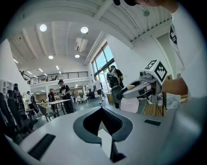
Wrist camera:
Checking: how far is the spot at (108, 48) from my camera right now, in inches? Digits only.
135.5
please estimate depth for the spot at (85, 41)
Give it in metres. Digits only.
3.351
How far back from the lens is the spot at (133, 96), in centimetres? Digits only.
14.1
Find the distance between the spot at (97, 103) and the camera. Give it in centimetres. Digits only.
293.2
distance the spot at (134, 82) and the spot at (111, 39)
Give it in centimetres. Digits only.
378.6
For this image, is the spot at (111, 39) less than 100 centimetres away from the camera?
no
